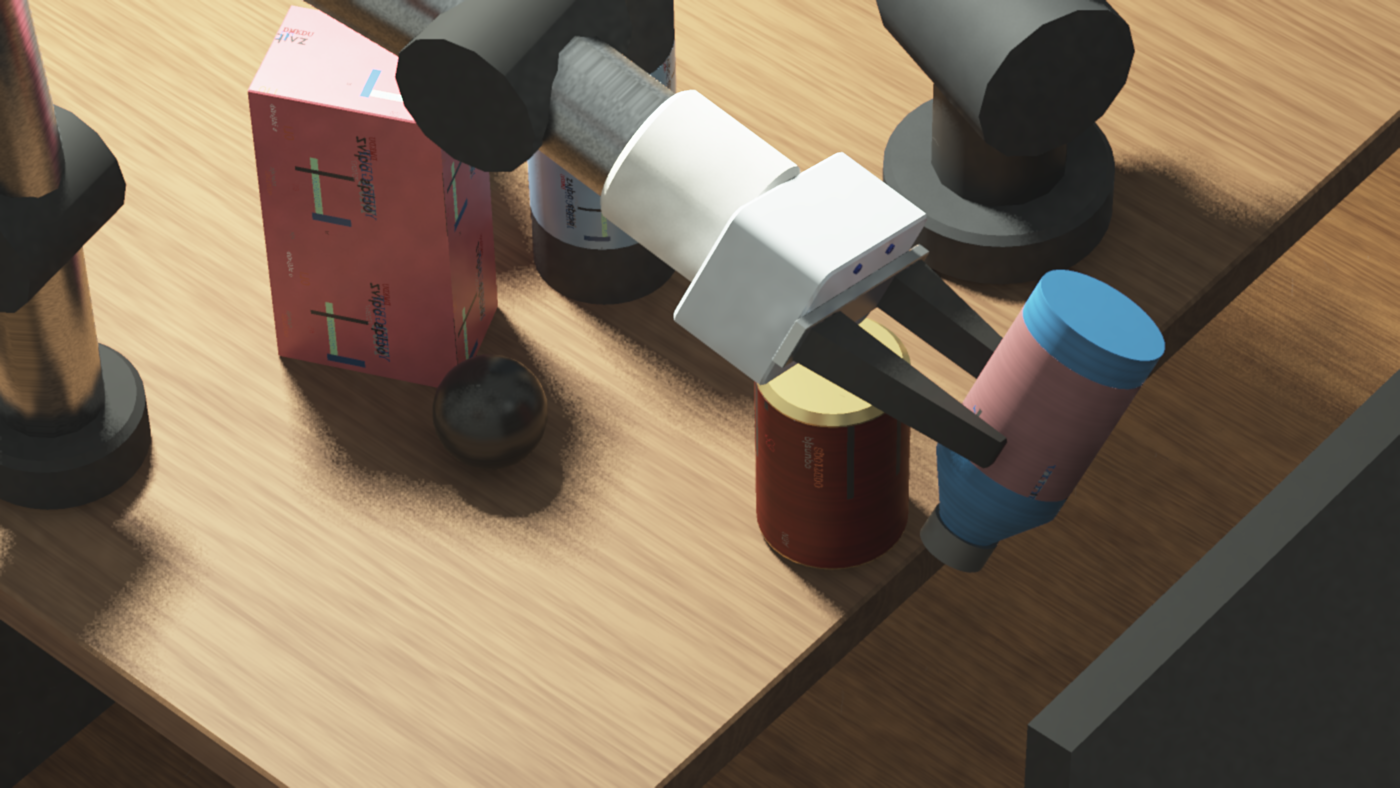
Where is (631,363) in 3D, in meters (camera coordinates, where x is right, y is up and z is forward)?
(-0.034, 0.015, 2.406)

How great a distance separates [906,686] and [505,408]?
0.947 metres

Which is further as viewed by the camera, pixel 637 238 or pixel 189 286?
pixel 189 286

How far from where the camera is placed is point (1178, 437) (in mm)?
3368

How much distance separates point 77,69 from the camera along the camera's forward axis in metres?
2.561

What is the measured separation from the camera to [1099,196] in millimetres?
2434

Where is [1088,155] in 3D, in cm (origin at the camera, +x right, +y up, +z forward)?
(19.9, 12.2, 245.3)

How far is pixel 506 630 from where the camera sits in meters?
2.288

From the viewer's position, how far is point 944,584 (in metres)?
3.278

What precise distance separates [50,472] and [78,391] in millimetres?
42

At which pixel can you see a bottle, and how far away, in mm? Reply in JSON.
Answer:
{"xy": [1042, 413], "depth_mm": 1913}

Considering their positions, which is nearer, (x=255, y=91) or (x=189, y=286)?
(x=255, y=91)

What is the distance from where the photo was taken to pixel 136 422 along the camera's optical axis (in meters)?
2.341

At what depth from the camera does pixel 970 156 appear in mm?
2409

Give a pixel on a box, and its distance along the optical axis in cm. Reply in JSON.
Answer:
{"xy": [364, 213], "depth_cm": 231.8}

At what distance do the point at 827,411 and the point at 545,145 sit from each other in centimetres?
29.8

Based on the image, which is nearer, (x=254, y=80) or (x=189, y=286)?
(x=254, y=80)

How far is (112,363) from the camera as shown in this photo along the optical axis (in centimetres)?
236.4

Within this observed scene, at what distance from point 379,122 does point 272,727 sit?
290 mm
